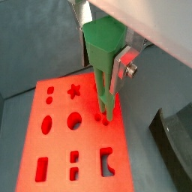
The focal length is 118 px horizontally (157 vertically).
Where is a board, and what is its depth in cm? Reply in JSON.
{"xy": [55, 139], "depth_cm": 26.8}
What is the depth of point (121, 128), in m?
0.261
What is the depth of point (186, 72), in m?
0.364
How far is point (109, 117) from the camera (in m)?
0.209
